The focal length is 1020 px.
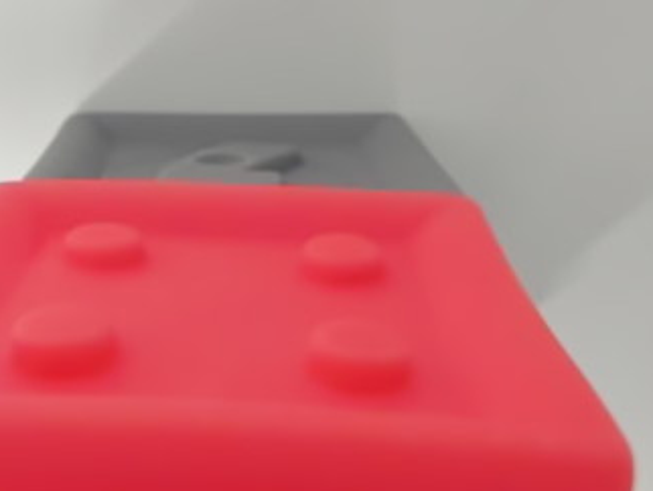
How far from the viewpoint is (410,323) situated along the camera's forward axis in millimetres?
83

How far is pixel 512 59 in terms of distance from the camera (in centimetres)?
16.4

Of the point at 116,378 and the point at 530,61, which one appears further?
the point at 530,61

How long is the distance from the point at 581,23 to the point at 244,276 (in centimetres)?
9.5

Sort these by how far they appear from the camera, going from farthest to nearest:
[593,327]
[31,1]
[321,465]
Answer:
[593,327] > [31,1] > [321,465]

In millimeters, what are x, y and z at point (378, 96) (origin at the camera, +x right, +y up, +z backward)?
(8, 24, -164)

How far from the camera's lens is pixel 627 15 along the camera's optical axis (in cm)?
16.3

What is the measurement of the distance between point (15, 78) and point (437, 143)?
6.8cm

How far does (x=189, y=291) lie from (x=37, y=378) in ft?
0.058

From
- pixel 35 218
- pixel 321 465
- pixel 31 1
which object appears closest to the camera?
pixel 321 465

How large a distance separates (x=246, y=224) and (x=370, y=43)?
0.234ft

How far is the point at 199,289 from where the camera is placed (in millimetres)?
86

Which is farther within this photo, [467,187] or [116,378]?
[467,187]

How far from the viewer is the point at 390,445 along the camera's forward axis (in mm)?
67

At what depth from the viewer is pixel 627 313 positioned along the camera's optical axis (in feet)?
0.588

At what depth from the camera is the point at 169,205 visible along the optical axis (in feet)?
0.322

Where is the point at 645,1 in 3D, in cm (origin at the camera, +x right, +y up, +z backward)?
(4.9, 3.8, -16.2)

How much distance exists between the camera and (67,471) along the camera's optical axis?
0.065 meters

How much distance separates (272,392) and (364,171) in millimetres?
72

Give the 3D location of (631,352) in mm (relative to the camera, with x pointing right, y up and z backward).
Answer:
(52, -18, -182)

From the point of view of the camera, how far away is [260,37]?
0.159 metres

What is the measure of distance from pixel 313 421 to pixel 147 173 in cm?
7.7

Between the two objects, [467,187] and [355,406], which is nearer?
[355,406]
